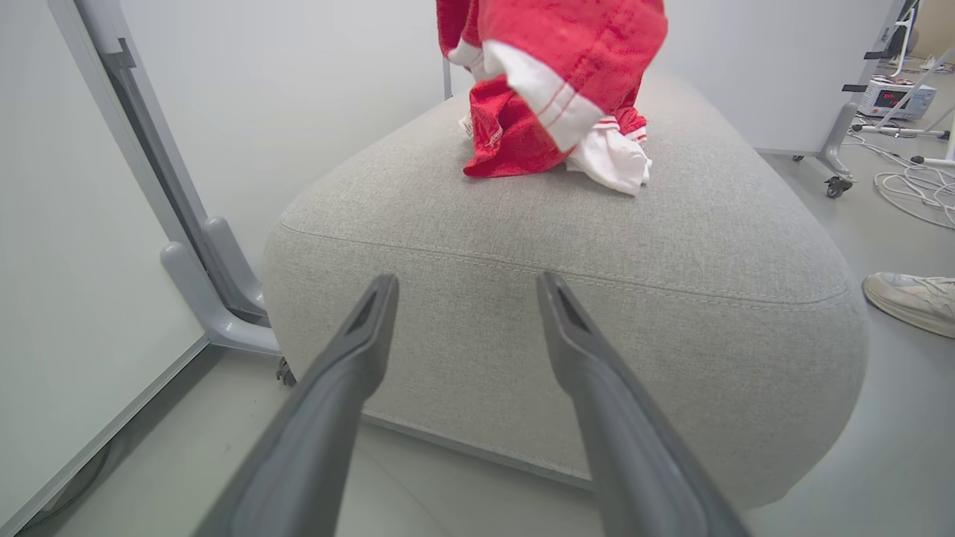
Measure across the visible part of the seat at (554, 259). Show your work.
True span ≈ 50.5 cm
Endpoints: (305, 189), (867, 349)
Span in pixels = √((867 - 305)² + (349 - 189)²) = 584 px
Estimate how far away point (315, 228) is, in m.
0.35
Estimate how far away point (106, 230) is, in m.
0.44
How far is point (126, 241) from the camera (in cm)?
46.0
